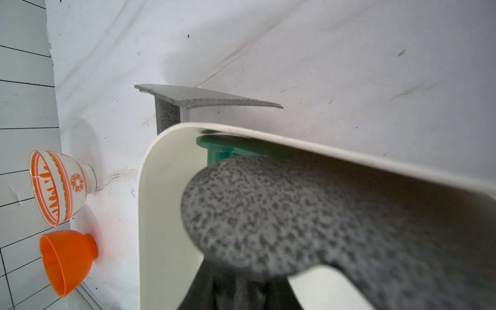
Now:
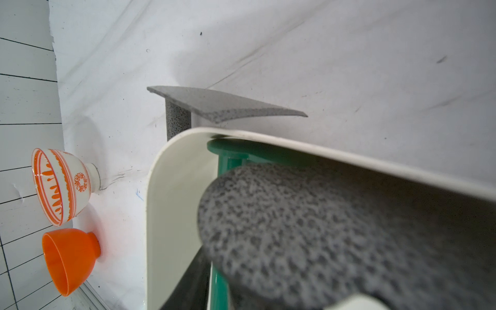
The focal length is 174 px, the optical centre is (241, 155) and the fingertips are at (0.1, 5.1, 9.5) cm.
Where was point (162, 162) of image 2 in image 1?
[153, 157]
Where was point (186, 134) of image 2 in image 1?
[174, 129]
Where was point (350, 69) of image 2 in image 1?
[322, 64]
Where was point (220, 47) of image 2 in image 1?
[206, 48]
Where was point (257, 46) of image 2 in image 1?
[240, 46]
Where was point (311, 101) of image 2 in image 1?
[289, 95]
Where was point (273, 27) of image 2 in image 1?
[254, 28]
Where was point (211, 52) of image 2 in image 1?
[198, 53]
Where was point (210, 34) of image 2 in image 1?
[197, 36]
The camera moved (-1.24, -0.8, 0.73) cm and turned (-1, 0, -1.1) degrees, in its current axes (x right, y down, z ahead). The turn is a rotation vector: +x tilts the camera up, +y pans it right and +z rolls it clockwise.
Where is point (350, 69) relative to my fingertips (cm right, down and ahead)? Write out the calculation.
Match in image 1: (322, 64)
Lens distortion: small
Corrected for the turn = (322, 64) rotated by (1, 0, 1.1) degrees = (325, 62)
Shift in x = 325 − 350 = -25 px
Pixels from centre = 325 − 241 = 84 px
Depth = (focal length × move right − pixels from centre × move ahead) ÷ shift = (174 × (-1.24) − 84 × 0.73) ÷ (-25) = (-215.76 − 61.32) ÷ (-25) = -277.08 ÷ (-25) = 11.1 cm
Right of the camera ≈ 7.0 cm
Down from the camera ≈ -5.1 cm
From the fingertips = (right, down, depth) − fingertips = (7.0, -5.1, 11.1) − (0.1, 5.1, 9.5) = (6.9, -10.2, 1.6) cm
Would closing now pinch that exact spot? no
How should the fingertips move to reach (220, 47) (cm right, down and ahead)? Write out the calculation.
Match in image 1: (206, 48)
Lens distortion: small
Corrected for the turn = (206, 48) rotated by (1, 0, 1.1) degrees = (208, 43)
Shift in x = 208 − 220 = -12 px
Pixels from centre = 208 − 241 = -33 px
Depth = (focal length × move right − pixels from centre × move ahead) ÷ shift = (174 × (-1.24) − (-33) × 0.73) ÷ (-12) = (-215.76 − (-24.09)) ÷ (-12) = -191.67 ÷ (-12) = 16.0 cm
Right of the camera ≈ -1.9 cm
Down from the camera ≈ -9.2 cm
From the fingertips = (right, down, depth) − fingertips = (-1.9, -9.2, 16.0) − (0.1, 5.1, 9.5) = (-2.0, -14.3, 6.5) cm
Would closing now pinch that exact spot? no
